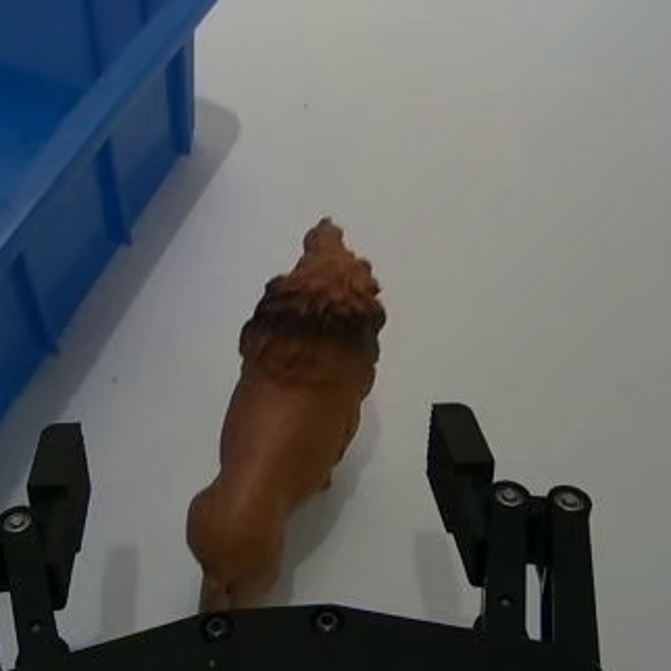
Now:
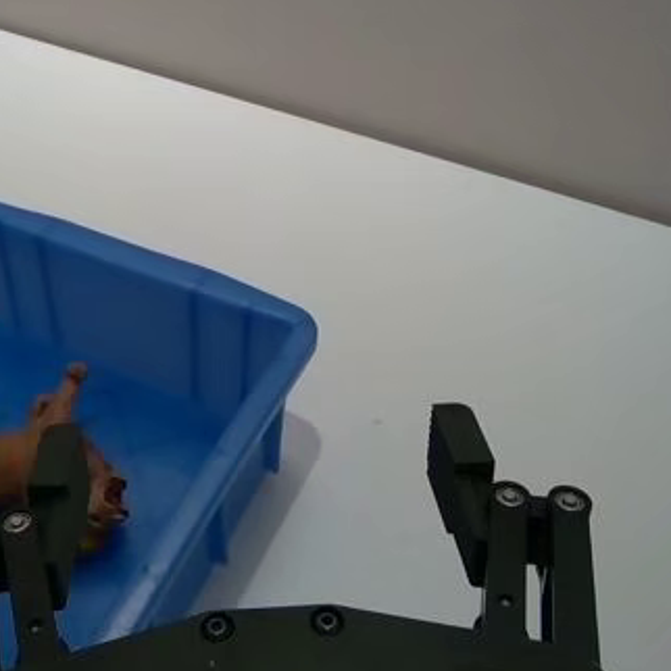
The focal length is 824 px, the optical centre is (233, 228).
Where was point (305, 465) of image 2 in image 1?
[221, 150]
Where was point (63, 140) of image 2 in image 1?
out of view
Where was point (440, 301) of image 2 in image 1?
out of view
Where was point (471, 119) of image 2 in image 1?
out of view
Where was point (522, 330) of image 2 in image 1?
[464, 12]
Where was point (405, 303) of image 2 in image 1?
out of view
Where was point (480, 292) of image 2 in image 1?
out of view
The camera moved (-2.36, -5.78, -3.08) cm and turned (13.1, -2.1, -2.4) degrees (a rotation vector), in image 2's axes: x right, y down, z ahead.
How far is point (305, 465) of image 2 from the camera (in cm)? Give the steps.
Same point in image 1: (221, 150)
Lens distortion: small
With the camera's turn undone = (221, 150) rotated by (-13.1, 2.1, 2.4) degrees = (251, 339)
Parallax in y = 339 − 465 = -126 px
Pixels from centre = 339 − 228 = 111 px
Depth = (focal length × move down − pixels from centre × move ahead) ÷ parallax = (824 × (-5.78) − 111 × (-3.08)) ÷ (-126) = (-4762.72 − (-341.88)) ÷ (-126) = -4420.84 ÷ (-126) = 35.1 cm
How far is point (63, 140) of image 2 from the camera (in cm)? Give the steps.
Same point in image 1: out of view, so can't triangulate
Estimated depth ≈ 54.1 cm
